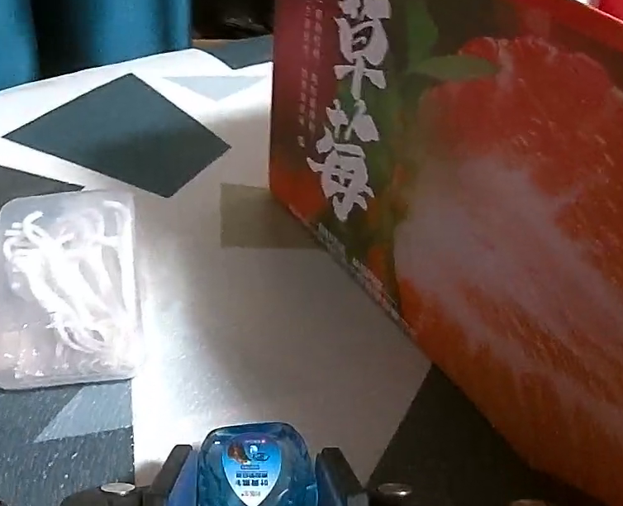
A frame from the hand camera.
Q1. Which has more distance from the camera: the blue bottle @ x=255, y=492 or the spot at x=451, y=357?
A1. The spot at x=451, y=357 lies farther out.

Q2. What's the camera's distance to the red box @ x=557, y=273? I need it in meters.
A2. 0.145 m.

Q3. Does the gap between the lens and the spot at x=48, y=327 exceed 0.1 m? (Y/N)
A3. Y

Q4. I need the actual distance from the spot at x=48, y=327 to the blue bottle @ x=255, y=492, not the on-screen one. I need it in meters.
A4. It's about 0.094 m.

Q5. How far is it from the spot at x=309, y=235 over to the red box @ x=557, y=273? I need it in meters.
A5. Around 0.132 m.

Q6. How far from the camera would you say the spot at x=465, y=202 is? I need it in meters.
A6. I'd estimate 0.170 m.

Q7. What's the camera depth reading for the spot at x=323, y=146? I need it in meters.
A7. The camera is 0.230 m from the spot at x=323, y=146.

